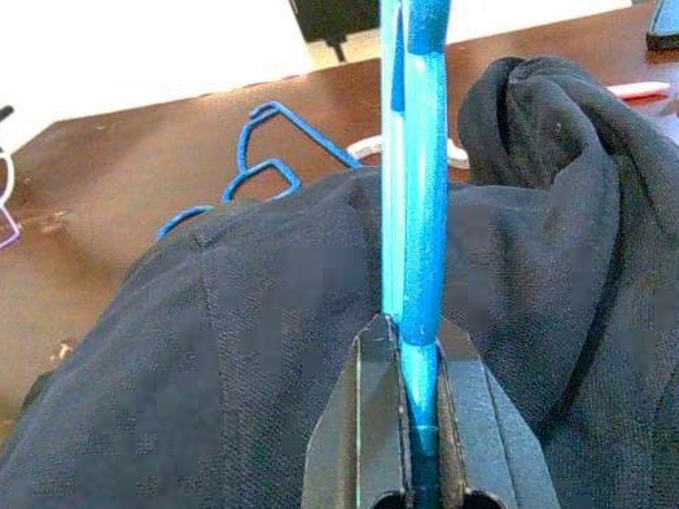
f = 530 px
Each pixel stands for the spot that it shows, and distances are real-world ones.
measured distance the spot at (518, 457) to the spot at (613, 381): 9 centimeters
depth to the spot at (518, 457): 7 centimeters
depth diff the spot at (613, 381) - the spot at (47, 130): -76 centimeters
